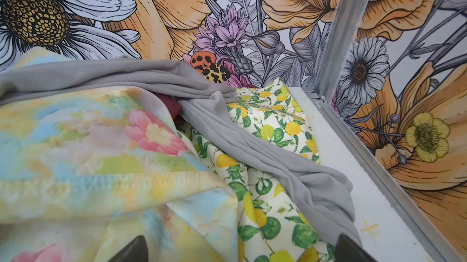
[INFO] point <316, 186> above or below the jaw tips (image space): above
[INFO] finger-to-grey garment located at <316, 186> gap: 11.6 centimeters
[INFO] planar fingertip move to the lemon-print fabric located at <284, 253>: right 3.3 centimeters, down 4.5 centimeters
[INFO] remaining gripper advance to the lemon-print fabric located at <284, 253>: 2.5 centimeters
